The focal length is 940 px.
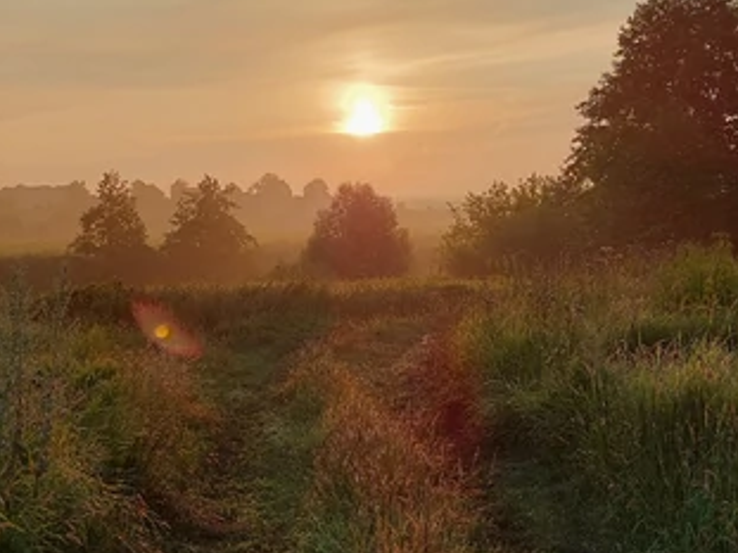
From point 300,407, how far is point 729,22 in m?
26.0

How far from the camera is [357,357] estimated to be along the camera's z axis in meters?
15.3

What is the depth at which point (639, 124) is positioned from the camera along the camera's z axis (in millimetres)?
31574

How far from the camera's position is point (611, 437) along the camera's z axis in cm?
729

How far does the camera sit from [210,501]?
780 cm

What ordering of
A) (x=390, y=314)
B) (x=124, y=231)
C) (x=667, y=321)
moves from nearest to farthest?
1. (x=667, y=321)
2. (x=390, y=314)
3. (x=124, y=231)

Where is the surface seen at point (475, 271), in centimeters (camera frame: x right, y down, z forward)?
(485, -26, 4523)

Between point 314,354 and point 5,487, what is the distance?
8.77 metres

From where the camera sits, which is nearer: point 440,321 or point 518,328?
point 518,328

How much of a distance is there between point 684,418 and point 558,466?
54.0 inches

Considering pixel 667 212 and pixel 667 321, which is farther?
pixel 667 212

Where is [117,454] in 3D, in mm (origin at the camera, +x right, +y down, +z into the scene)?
(-2085, 1467, 7567)

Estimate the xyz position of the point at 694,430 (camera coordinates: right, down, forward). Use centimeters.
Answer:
(215, 103, 670)

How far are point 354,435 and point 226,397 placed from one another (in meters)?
5.20

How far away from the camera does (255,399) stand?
12.3m

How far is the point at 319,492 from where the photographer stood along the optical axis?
6.87 m

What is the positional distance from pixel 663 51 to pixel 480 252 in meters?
18.6

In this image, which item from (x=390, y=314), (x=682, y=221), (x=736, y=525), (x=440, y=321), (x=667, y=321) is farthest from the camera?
(x=682, y=221)

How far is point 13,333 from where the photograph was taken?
6.65m

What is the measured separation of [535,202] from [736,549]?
46.1m

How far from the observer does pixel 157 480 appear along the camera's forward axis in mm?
7527

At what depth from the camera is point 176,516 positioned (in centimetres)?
722

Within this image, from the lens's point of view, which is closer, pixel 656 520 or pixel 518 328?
pixel 656 520
